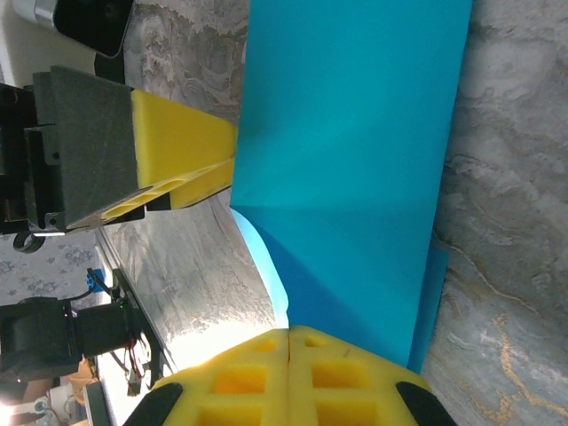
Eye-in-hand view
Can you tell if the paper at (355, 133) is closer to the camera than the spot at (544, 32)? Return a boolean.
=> false
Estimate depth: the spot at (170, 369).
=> around 36.8 centimetres
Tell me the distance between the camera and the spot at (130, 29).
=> around 38.6 centimetres
